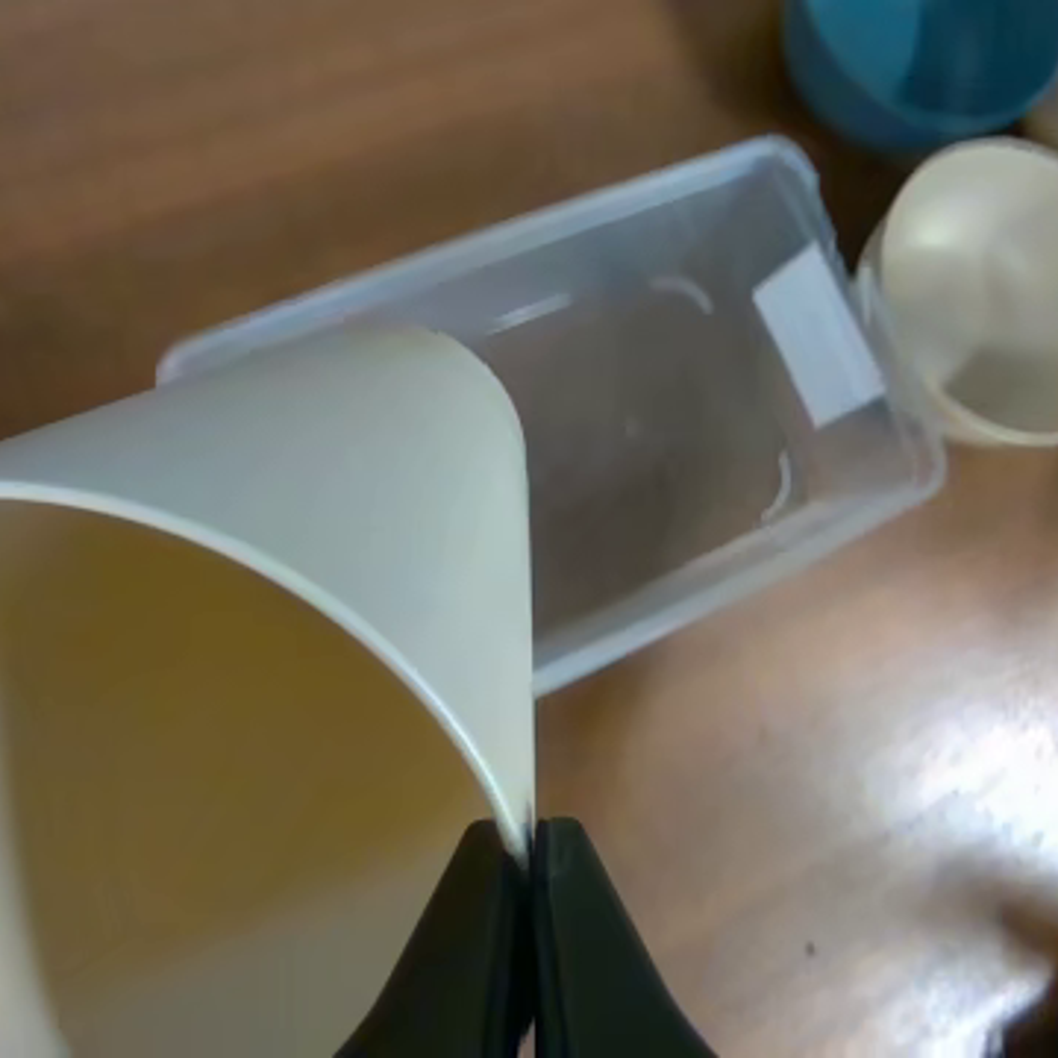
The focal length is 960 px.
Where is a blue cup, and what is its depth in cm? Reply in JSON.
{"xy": [921, 72], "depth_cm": 59.2}
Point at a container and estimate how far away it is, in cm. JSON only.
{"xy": [645, 304], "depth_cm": 52.7}
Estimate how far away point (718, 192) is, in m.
0.464
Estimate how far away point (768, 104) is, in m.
0.565
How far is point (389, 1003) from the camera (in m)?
0.061
